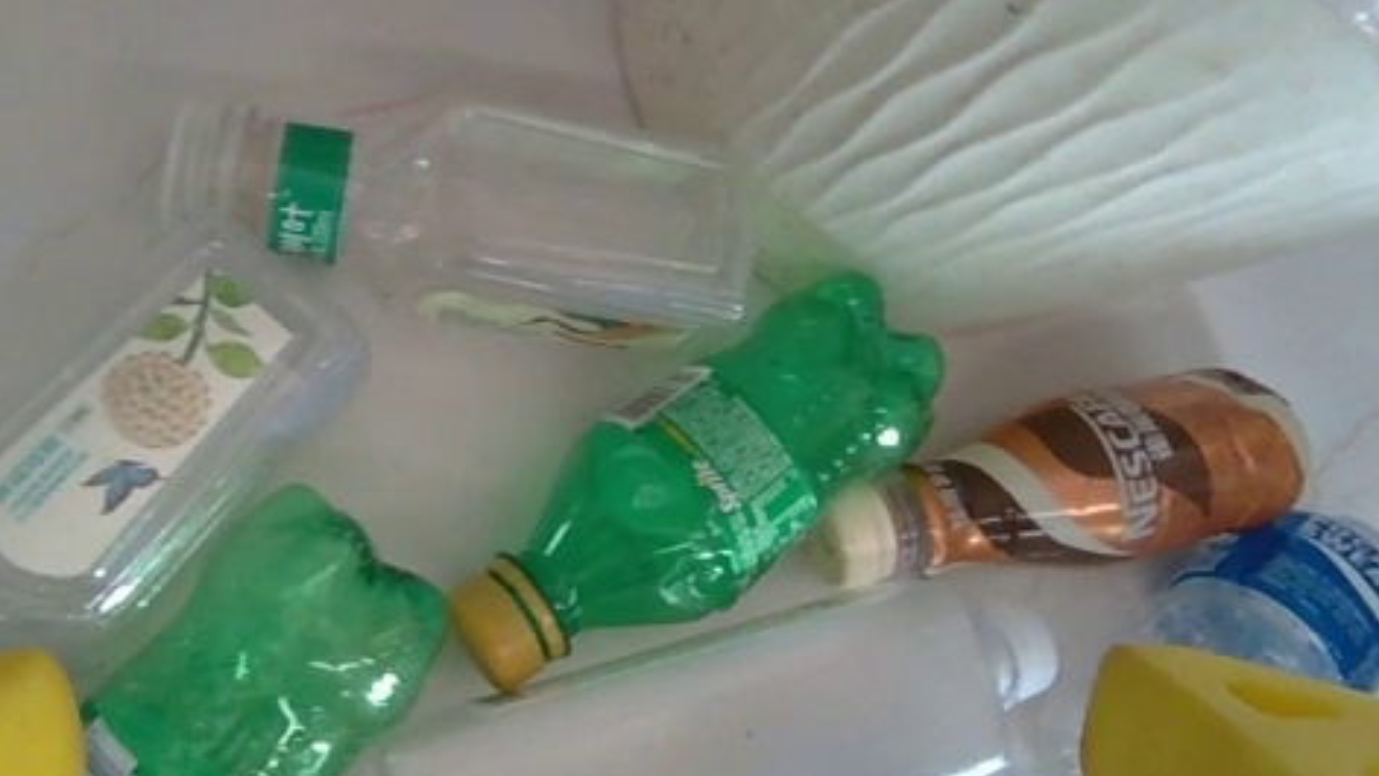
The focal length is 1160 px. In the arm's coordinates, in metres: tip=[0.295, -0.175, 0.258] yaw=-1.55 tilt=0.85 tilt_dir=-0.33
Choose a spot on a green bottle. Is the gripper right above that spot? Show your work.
Green bottle: pixel (707, 478)
Where the gripper would land: (283, 691)
Gap right in the picture ≈ 0.106 m
Gap up in the picture ≈ 0.052 m
Picture right, in the arm's axes = (cos(yaw), sin(yaw)) = (cos(-1.55), sin(-1.55)) = (0.021, -1.000)
Picture up, in the arm's axes = (-sin(yaw), cos(yaw)) = (1.000, 0.021)
Move = gap right × picture right + gap up × picture up = 0.106 × (0.021, -1.000) + 0.052 × (1.000, 0.021) = (0.054, -0.105) m
New position = tip + move = (0.295, -0.175) + (0.054, -0.105) = (0.349, -0.280) m
Distance to move = √(0.054² + (-0.105)²) = 0.118 m
Lined up (within 0.02 m)? 0.118 ≥ 0.02, so no
